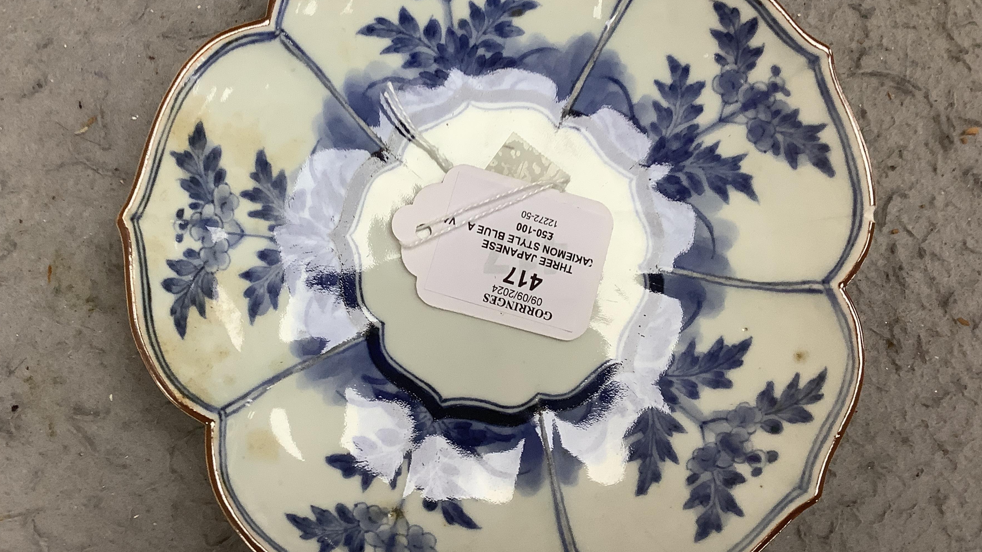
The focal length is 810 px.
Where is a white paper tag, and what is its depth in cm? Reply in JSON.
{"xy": [506, 251], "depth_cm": 19.0}
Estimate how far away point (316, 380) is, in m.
0.183
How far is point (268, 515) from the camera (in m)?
0.176
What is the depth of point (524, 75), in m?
0.189
